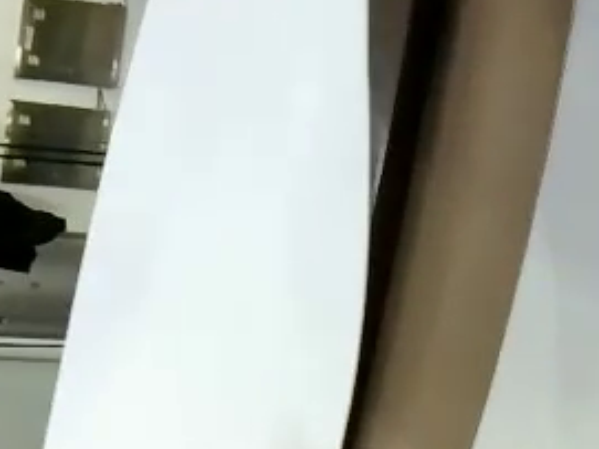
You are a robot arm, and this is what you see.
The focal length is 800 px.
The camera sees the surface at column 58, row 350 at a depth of 455.2 centimetres.
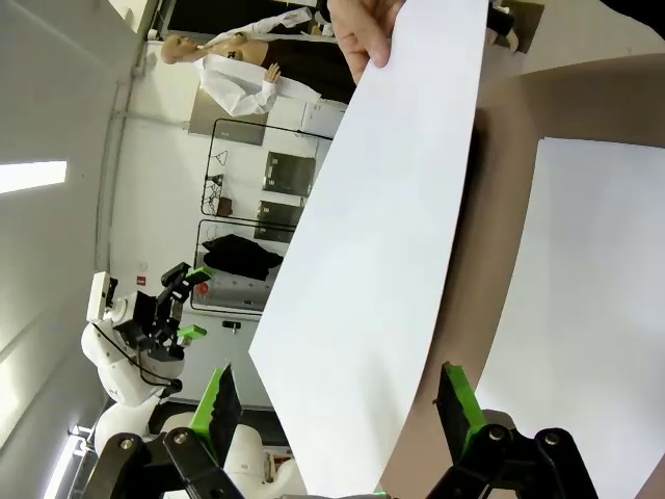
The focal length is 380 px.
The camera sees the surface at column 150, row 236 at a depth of 401.2 centimetres.
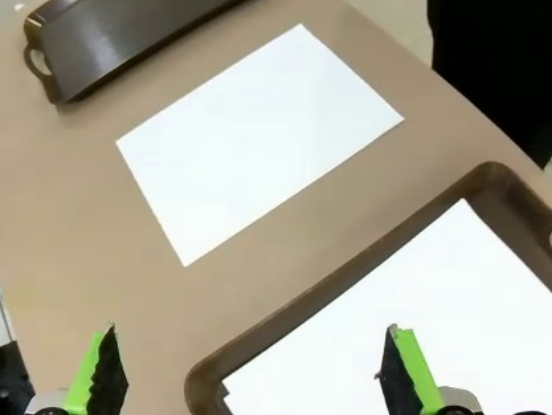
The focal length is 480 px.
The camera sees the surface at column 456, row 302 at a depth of 42.8 centimetres.
